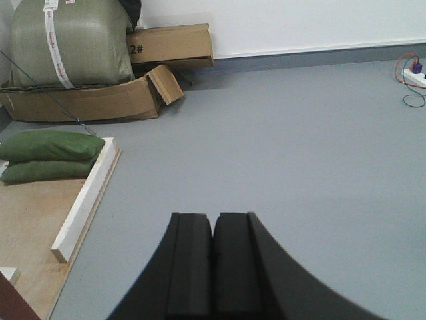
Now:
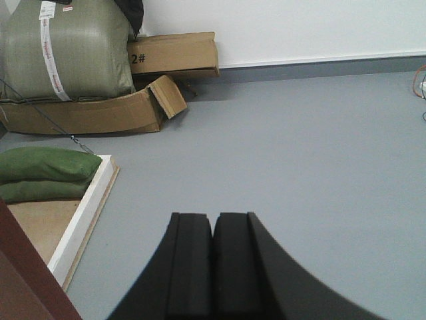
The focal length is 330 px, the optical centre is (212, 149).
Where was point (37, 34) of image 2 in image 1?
[42, 25]
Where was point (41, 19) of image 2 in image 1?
[45, 10]
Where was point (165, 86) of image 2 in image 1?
[162, 74]
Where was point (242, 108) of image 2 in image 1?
[235, 95]
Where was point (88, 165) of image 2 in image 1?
[93, 145]
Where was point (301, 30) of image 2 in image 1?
[290, 21]
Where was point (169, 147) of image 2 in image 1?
[167, 131]
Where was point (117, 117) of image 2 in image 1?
[118, 103]
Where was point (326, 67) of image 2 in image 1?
[314, 56]
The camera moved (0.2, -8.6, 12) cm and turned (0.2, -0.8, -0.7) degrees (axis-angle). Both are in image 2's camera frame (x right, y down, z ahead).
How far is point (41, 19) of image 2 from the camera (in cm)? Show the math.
Same point in image 1: (45, 10)
Lens distortion: small
Without the rotation = (45, 10) rotated by (-0.2, 0.8, 0.7) degrees = (53, 10)
Disparity in x = 53 − 41 = 12 px
Pixels from centre = 53 − 212 = -159 px
Depth = (focal length × move right − pixels from centre × move ahead) / disparity = (330 × 0.2 − (-159) × 12) / 12 = (66 − (-1908)) / 12 = 1974 / 12 = 164.5 cm
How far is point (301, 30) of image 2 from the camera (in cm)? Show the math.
Same point in image 1: (290, 21)
Lens distortion: small
Without the rotation = (290, 21) rotated by (-0.2, 0.8, 0.7) degrees = (296, 23)
Disparity in y = 23 − 30 = -7 px, too small to triangulate
Depth by eye ≈ 204.5 cm
